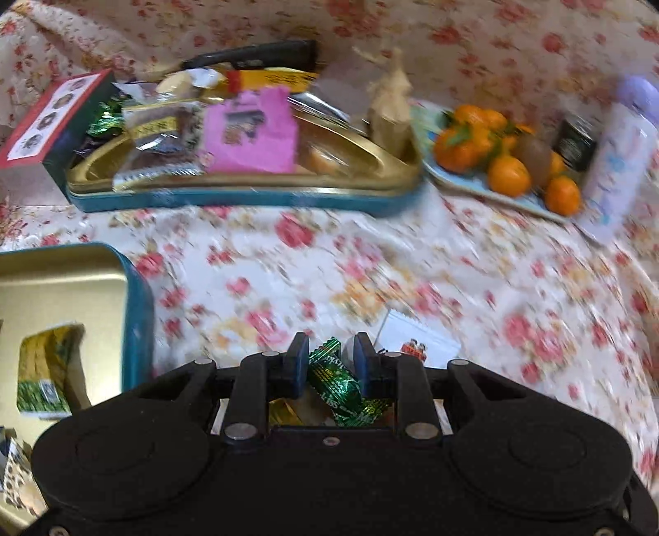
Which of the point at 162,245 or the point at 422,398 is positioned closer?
the point at 422,398

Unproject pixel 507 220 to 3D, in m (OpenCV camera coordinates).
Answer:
(0.149, -0.041, 0.229)

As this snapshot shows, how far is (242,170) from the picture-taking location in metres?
0.193

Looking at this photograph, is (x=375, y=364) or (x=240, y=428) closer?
(x=240, y=428)

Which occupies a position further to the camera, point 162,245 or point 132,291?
point 162,245

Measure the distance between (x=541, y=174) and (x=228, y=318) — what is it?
298 mm

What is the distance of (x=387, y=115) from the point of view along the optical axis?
202 mm

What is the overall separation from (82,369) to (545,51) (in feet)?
1.545

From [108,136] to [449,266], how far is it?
289 mm

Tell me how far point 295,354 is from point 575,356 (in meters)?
0.222

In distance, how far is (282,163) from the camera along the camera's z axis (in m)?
0.198

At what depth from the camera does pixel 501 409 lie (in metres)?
0.061

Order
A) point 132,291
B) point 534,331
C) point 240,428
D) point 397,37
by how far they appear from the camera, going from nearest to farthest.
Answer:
point 240,428 → point 132,291 → point 534,331 → point 397,37

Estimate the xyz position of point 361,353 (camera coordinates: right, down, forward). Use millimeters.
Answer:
(11, 33, 117)

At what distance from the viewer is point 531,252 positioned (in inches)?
8.66

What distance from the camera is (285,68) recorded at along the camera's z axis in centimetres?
25.1

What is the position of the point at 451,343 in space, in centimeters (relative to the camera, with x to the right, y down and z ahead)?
(7.4, 4.7, 17.9)

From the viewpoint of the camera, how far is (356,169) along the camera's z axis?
0.210m

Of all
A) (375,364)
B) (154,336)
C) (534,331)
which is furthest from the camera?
(534,331)

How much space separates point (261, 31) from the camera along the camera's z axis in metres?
0.251

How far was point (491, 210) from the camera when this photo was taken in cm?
23.3

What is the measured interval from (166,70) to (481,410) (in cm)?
41.5

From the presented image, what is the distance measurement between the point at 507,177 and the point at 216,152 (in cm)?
23.6
